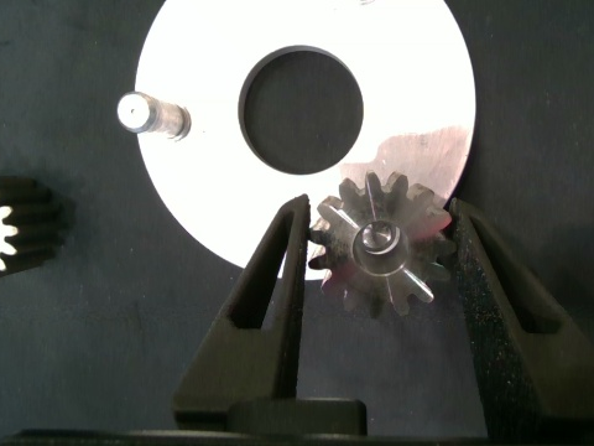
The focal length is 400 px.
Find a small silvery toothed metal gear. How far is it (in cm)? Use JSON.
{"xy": [376, 229], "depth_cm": 11.3}
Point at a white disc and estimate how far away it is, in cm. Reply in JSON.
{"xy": [392, 39], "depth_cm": 15.3}
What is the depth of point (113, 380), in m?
0.187
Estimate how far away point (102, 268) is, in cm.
18.0
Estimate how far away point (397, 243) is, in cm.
11.2
